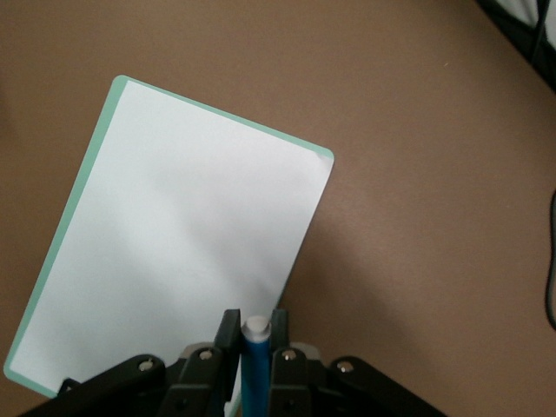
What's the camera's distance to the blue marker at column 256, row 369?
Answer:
5.7 in
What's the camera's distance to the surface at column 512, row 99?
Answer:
11.1 in
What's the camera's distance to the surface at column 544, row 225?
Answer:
10.9 in
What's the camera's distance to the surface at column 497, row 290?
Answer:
11.0 in
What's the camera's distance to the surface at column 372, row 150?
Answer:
11.5 in
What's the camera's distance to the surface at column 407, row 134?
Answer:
11.4 in
